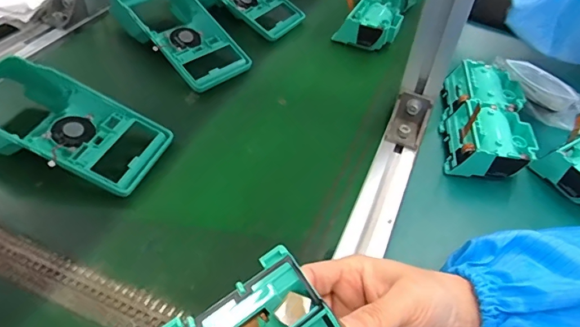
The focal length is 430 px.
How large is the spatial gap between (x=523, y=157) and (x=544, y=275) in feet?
0.483

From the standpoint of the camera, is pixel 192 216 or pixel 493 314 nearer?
pixel 493 314

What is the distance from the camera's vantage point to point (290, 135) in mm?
440

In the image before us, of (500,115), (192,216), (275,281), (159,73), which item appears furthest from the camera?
(159,73)

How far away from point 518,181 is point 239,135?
280 mm

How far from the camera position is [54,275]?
33.5cm

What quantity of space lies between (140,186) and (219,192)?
0.071m

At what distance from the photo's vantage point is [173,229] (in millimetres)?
367

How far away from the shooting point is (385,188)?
40.1 cm

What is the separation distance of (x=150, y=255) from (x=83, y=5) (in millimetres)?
373

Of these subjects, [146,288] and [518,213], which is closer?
[146,288]

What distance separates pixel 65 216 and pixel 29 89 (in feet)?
0.523

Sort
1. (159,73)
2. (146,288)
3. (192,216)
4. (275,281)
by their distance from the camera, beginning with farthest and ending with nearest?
(159,73) → (192,216) → (146,288) → (275,281)

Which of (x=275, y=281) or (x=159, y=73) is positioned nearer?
(x=275, y=281)

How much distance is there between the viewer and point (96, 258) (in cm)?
34.8

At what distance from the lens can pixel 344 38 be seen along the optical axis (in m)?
0.558

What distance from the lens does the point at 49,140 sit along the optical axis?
1.301ft

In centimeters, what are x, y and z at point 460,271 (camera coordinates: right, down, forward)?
(11.2, 7.0, 27.6)

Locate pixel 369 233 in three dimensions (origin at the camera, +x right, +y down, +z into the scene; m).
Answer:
(0.069, 0.059, 0.367)

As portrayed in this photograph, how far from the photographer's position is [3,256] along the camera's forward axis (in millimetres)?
343

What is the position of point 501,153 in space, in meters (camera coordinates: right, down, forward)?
(0.195, -0.009, 0.380)

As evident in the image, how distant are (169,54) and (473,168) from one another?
34.7 cm

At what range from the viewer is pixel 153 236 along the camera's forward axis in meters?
0.363
